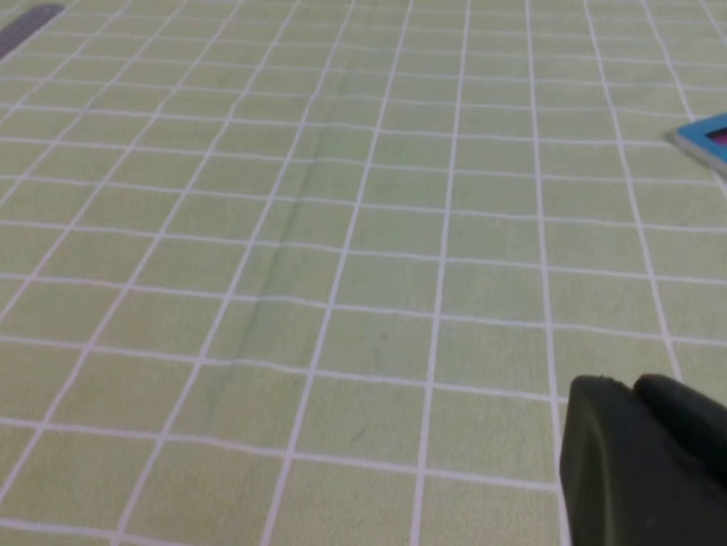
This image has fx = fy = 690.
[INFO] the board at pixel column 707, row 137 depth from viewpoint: 479 mm
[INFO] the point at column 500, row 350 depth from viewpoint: 342 mm
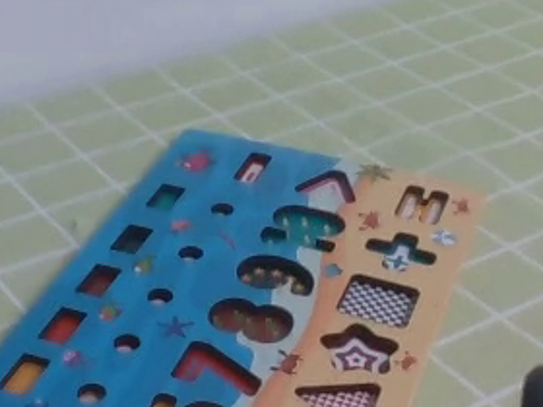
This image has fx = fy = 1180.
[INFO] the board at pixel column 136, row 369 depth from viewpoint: 538 mm
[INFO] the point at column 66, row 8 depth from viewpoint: 793 mm
